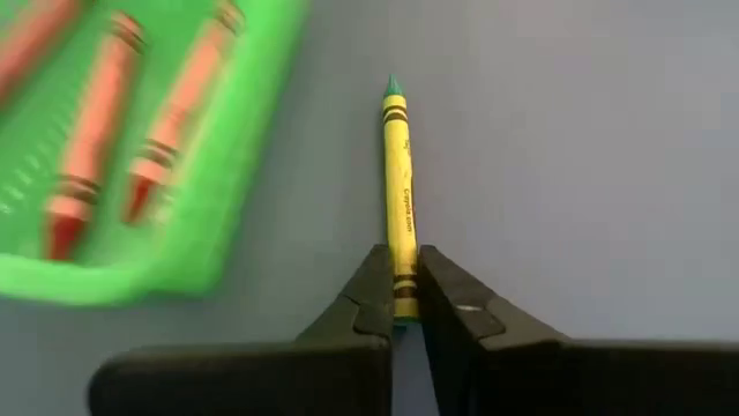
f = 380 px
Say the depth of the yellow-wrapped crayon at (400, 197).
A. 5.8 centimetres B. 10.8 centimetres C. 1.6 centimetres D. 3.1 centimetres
B
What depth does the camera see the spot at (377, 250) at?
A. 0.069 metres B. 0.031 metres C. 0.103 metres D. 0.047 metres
C
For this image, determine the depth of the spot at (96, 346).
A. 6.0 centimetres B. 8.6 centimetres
B
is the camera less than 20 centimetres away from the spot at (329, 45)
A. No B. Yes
B
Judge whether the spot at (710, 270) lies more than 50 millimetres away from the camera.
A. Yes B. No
A
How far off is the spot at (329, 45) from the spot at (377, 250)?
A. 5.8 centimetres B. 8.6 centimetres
B
